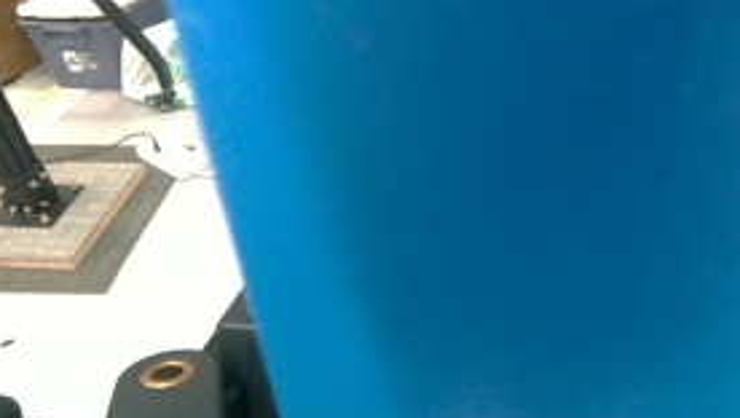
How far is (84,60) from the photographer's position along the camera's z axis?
236.7 cm

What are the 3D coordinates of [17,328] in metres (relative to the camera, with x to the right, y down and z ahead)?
(-0.767, 0.263, 1.343)

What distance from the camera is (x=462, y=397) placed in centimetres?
5.7

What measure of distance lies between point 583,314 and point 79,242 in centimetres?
170.1

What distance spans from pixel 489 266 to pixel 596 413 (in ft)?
0.070

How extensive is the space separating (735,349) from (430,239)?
0.031m

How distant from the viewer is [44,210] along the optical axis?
1695 mm

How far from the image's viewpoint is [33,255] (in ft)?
5.069

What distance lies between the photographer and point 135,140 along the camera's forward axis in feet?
6.598

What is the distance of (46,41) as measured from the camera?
7.752 ft

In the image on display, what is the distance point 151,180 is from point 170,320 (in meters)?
0.617

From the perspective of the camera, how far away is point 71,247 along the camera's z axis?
1559 millimetres

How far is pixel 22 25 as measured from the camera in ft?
7.754

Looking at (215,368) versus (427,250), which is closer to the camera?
(427,250)

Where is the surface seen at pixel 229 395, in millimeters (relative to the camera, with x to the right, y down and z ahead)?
(-19, 25, 80)

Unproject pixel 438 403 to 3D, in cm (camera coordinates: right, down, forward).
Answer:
(0.7, 2.0, 5.7)

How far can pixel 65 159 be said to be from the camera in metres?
1.945

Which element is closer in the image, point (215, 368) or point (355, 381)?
point (355, 381)

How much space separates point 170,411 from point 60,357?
4.481ft
